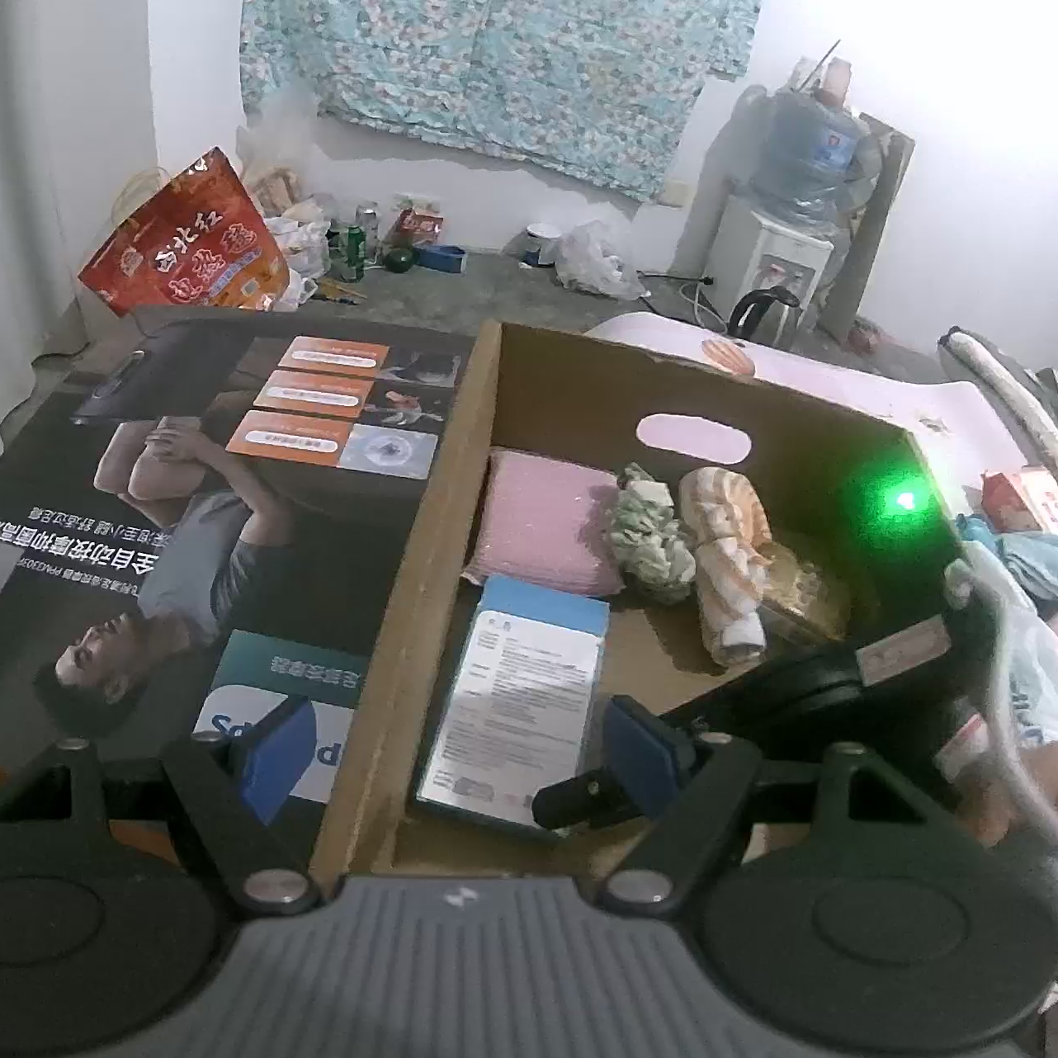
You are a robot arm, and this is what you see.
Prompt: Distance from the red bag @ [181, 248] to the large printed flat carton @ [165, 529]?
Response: ~99.4 cm

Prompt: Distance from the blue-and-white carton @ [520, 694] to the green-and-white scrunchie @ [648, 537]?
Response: ~11.3 cm

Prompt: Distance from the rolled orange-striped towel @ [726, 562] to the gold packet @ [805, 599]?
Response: ~6.5 cm

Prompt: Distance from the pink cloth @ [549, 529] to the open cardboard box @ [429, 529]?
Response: ~13.2 cm

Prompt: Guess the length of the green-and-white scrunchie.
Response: ~8.1 cm

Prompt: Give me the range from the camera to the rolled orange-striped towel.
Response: ~32.6 cm

